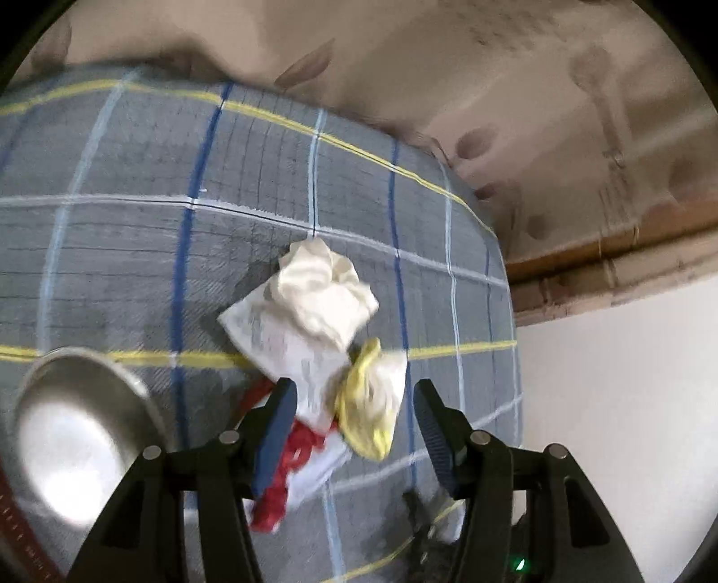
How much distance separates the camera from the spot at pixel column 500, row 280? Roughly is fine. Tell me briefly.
Approximately 44 cm.

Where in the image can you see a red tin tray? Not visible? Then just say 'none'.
none

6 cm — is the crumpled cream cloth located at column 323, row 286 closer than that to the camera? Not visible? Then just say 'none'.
No.

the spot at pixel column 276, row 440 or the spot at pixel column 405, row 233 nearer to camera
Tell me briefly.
the spot at pixel column 276, row 440

